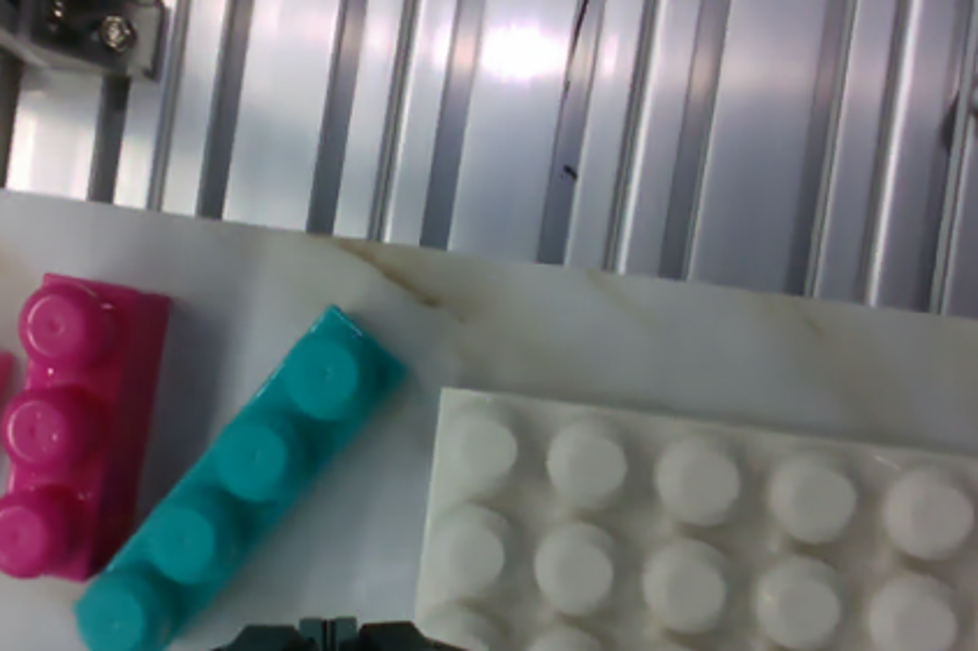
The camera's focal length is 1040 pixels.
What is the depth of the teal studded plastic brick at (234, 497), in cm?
32.2
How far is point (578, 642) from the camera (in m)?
0.311
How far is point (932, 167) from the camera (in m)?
0.340
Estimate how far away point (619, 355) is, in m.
0.347
